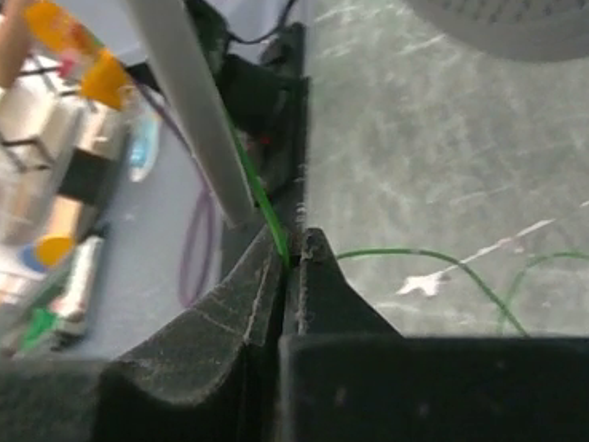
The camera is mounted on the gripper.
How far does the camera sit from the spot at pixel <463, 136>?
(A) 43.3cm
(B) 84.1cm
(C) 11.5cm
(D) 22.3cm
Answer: A
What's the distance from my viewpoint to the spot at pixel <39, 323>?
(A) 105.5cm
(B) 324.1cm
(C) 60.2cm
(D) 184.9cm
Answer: A
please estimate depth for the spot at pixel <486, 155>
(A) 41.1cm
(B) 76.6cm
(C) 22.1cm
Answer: A
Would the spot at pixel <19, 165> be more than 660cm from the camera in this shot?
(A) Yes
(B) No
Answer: B
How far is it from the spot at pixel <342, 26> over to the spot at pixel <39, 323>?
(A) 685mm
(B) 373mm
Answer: A
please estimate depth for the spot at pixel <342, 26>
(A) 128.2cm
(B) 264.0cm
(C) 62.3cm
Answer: C
